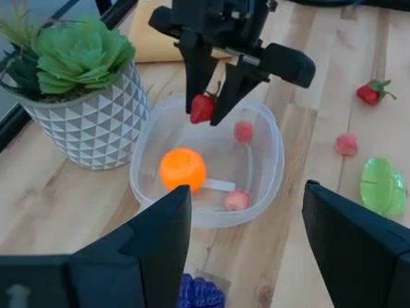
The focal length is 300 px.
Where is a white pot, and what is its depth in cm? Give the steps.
Location: (84, 118)
Endpoints: (47, 134), (147, 108)
Size in pixels = sqrt((147 - 47)**2 + (134 - 108)**2) = 103 px
Real size ~ 11.7 cm
Depth = focal length * real size / size in pixels = 300 * 11.7 / 103 = 34.1 cm
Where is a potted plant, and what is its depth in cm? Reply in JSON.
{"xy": [81, 85], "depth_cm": 30.5}
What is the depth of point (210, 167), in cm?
38.7
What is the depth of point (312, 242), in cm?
9.6
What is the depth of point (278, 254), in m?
0.326
